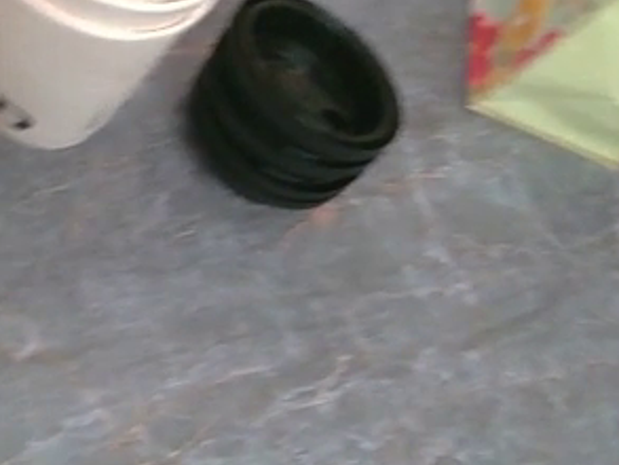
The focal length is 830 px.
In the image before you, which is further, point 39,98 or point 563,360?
point 563,360

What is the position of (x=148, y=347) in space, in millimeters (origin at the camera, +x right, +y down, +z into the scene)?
(-68, 48, 345)

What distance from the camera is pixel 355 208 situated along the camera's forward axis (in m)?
0.422

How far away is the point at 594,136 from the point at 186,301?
26.8 centimetres

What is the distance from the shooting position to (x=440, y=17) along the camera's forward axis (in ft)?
1.653

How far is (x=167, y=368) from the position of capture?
346 mm

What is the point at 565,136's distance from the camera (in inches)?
19.67

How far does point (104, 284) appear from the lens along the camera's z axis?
34.5 centimetres

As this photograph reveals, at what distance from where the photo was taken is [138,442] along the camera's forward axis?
32.9 centimetres

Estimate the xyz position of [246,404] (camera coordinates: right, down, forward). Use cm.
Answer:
(-2.8, 7.3, 35.7)

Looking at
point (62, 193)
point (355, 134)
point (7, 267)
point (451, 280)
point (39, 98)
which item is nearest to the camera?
point (39, 98)

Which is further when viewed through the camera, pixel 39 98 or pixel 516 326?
pixel 516 326

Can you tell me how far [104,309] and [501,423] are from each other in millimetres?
201

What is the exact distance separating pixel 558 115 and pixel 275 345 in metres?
0.220

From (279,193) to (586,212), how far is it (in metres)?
0.215

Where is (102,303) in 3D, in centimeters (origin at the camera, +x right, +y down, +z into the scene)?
(-8.7, 3.0, 34.2)

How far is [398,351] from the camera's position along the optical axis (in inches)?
15.88

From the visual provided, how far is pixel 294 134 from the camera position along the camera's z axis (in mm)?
337

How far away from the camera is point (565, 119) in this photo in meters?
0.484

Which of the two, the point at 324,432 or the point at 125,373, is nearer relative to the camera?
the point at 125,373

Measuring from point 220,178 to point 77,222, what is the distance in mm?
69

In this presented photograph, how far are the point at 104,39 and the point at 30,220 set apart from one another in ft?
0.357

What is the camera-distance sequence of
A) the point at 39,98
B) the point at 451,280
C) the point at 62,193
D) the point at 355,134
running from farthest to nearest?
the point at 451,280, the point at 355,134, the point at 62,193, the point at 39,98
